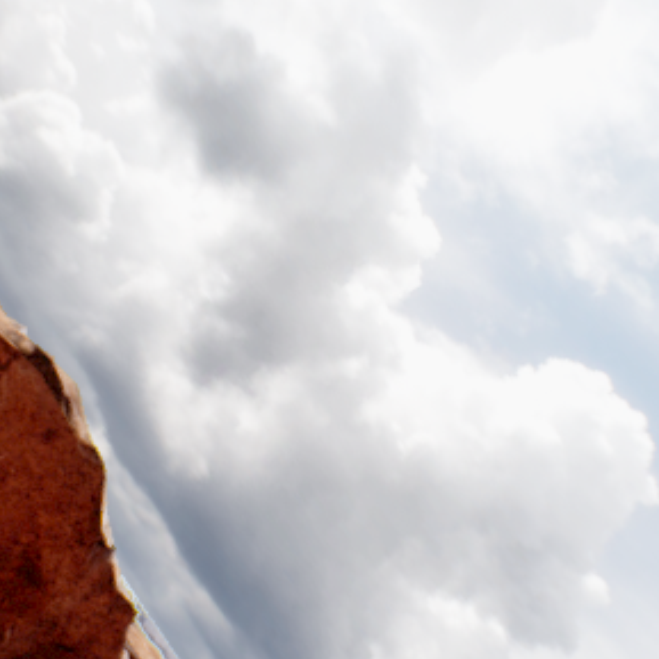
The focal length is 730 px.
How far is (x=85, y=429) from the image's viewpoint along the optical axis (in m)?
18.9

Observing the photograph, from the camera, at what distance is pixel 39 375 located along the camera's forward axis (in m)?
16.7

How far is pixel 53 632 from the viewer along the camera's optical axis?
2355 cm

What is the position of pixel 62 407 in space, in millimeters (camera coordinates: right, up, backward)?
(-6450, -1810, -17863)

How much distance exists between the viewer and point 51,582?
21007mm

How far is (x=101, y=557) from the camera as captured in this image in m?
22.3

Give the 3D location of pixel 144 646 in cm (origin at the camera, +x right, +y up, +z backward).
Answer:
(-1106, -1875, -4500)

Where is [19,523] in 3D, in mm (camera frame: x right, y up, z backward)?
(-7719, -4747, -18598)

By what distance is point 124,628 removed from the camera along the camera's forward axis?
26.8 metres

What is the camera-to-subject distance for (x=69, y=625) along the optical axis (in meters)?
23.7

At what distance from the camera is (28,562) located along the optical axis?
19.9 m

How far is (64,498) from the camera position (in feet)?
63.0
